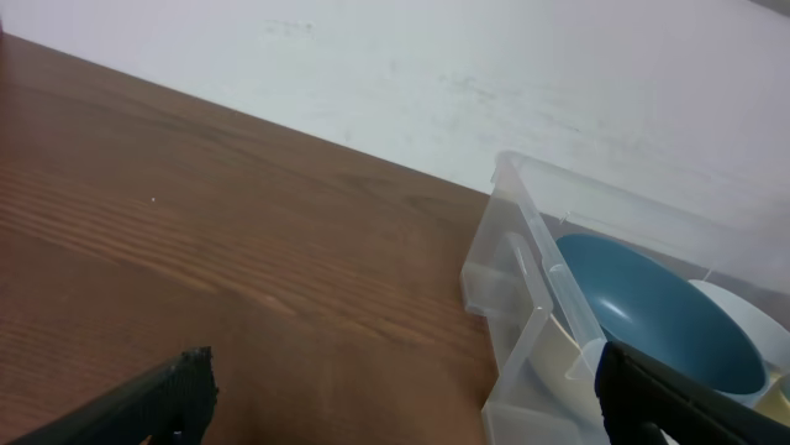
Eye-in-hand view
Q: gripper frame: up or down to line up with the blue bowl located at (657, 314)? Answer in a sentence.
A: In the end effector's frame, the vertical direction toward the blue bowl located at (657, 314) is down.
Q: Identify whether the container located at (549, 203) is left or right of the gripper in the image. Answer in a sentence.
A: To line up with the container located at (549, 203), the gripper must shift right.
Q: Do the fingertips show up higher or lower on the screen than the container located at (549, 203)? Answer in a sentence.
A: The fingertips are lower in the image.
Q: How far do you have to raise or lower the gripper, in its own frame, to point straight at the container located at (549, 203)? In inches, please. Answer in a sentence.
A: For the arm to point straight at the container located at (549, 203), its up/down shift in the end effector's frame is 3.4 inches down.
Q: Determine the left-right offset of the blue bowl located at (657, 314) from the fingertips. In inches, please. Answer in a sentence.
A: Relative to the jaws, the side-to-side position of the blue bowl located at (657, 314) is 9.3 inches to the right.
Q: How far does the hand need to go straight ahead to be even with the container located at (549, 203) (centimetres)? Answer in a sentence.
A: Along where the gripper points, the separation between its tips and the container located at (549, 203) is 30.1 centimetres.
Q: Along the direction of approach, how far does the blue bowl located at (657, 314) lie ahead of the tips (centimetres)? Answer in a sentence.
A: The forward offset of the blue bowl located at (657, 314) from the gripper's fingertips along the gripper's axis is 22.0 centimetres.
